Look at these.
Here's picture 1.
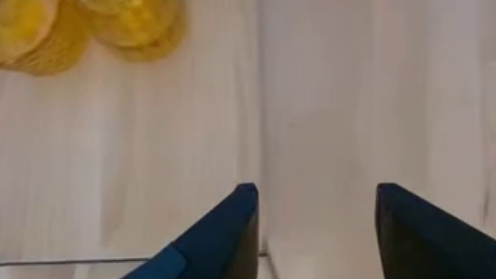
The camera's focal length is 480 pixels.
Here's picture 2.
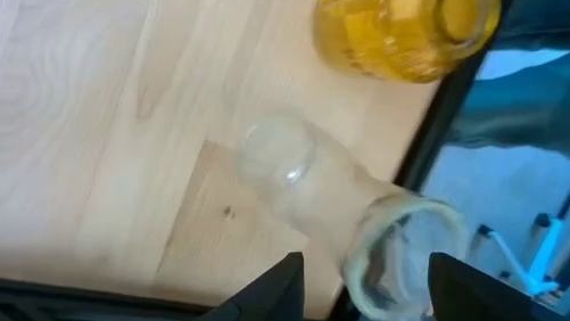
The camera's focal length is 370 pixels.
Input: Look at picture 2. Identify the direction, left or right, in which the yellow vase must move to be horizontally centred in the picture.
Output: left
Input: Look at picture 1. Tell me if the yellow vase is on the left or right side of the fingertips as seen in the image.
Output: left
